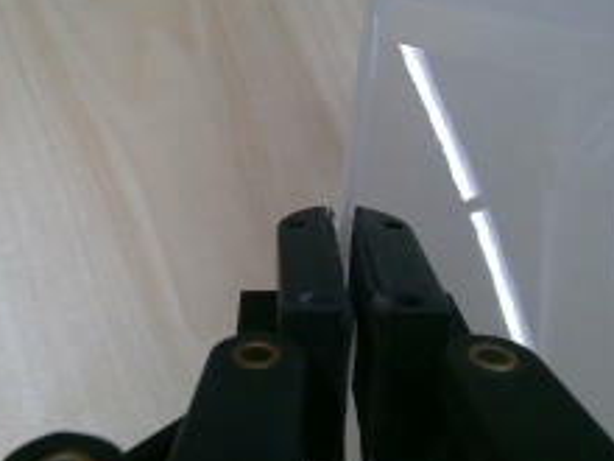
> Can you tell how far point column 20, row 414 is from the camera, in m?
~0.149 metres
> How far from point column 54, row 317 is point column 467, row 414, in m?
~0.125 metres
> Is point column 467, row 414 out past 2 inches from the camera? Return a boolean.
True
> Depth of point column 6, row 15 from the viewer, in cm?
~18.3 centimetres
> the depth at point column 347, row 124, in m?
~0.185 metres
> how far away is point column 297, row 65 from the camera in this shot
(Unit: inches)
~7.4 inches
